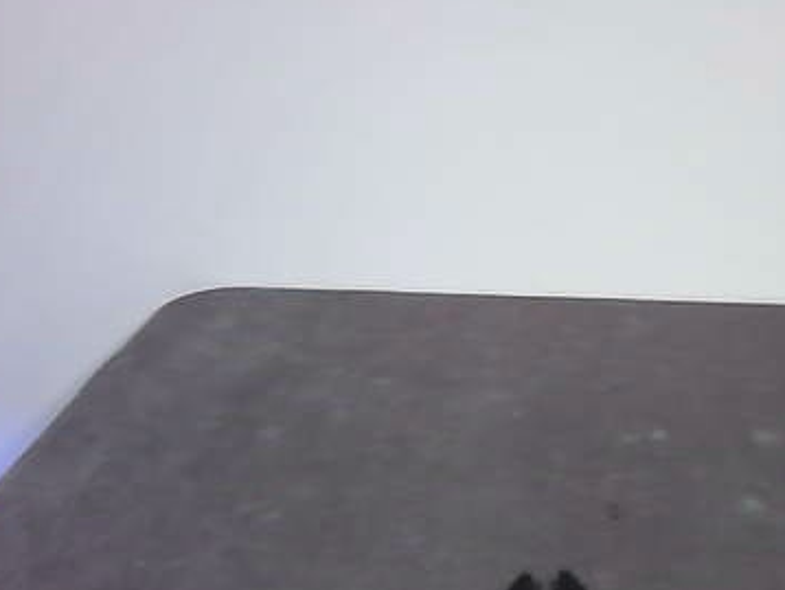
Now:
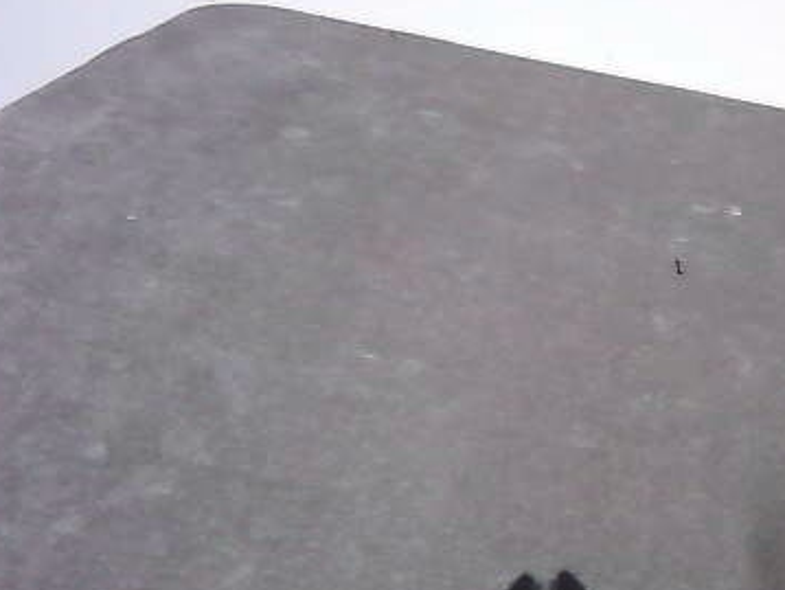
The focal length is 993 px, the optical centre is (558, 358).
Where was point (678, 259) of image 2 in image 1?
[611, 501]
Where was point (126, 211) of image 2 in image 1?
[129, 559]
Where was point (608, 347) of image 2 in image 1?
out of view
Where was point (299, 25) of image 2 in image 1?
[256, 303]
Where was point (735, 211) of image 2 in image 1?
[658, 434]
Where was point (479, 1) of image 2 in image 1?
[411, 255]
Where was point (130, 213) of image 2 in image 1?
[133, 561]
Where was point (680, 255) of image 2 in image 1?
[613, 496]
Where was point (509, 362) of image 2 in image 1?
out of view
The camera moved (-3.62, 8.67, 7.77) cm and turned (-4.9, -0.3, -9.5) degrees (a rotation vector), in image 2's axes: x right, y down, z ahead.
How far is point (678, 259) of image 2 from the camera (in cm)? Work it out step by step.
Same point in image 1: (611, 501)
Lens distortion: small
Without the rotation = (611, 501) rotated by (4.9, 0.3, 9.5) degrees = (599, 423)
Parallax in y = 423 − 259 = 164 px
Pixels from centre = 423 − 358 = 65 px
Depth = (focal length × move down − pixels from centre × move ahead) ÷ parallax = (993 × 8.67 − 65 × 7.77) ÷ 164 = (8609.31 − 505.05) ÷ 164 = 8104.26 ÷ 164 = 49.4 cm
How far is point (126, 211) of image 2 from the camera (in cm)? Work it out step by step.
Same point in image 1: (129, 559)
Lens distortion: small
Without the rotation = (129, 559) rotated by (4.9, 0.3, 9.5) degrees = (120, 400)
Parallax in y = 400 − 211 = 189 px
Pixels from centre = 400 − 358 = 42 px
Depth = (focal length × move down − pixels from centre × move ahead) ÷ parallax = (993 × 8.67 − 42 × 7.77) ÷ 189 = (8609.31 − 326.34) ÷ 189 = 8282.97 ÷ 189 = 43.8 cm
